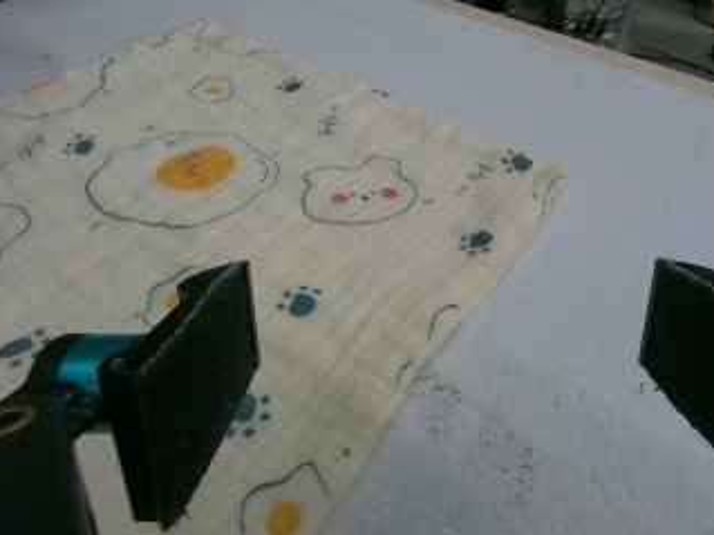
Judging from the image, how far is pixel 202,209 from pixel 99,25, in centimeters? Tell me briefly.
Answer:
Pixel 99,25 lies at a distance from pixel 202,209 of about 22.7 cm.
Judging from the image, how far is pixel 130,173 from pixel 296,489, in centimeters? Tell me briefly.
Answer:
Pixel 296,489 lies at a distance from pixel 130,173 of about 17.6 cm.
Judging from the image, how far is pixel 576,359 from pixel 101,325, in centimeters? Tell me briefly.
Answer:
Pixel 101,325 lies at a distance from pixel 576,359 of about 17.5 cm.
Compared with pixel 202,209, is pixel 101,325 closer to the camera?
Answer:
yes
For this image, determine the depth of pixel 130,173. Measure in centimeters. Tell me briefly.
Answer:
Along the camera's viewing axis, pixel 130,173 is 24.7 cm out.
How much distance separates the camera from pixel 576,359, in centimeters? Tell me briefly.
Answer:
From the viewpoint of this photo, pixel 576,359 is 17.3 cm away.
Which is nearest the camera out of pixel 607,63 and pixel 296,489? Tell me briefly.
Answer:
Looking at pixel 607,63 and pixel 296,489, the camera sits closer to pixel 296,489.
